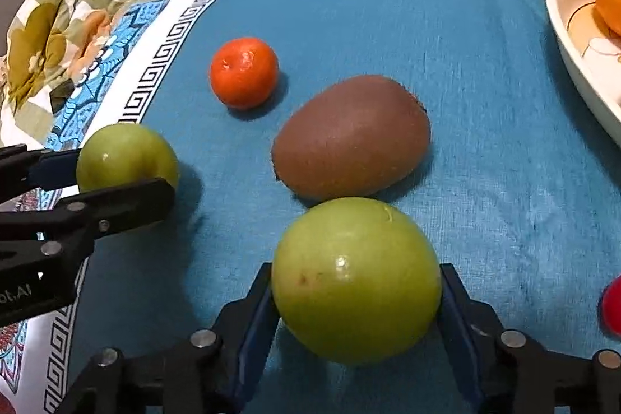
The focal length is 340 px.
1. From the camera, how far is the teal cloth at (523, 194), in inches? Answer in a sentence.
In this image, the depth of the teal cloth at (523, 194) is roughly 5.4 inches.
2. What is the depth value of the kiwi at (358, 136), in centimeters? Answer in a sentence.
Seen from the camera, the kiwi at (358, 136) lies at a depth of 12.3 centimeters.
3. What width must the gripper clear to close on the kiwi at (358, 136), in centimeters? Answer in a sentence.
The physical width of the kiwi at (358, 136) comes out to 6.3 centimeters.
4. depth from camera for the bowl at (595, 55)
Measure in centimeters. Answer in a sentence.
The depth of the bowl at (595, 55) is 15.7 centimeters.
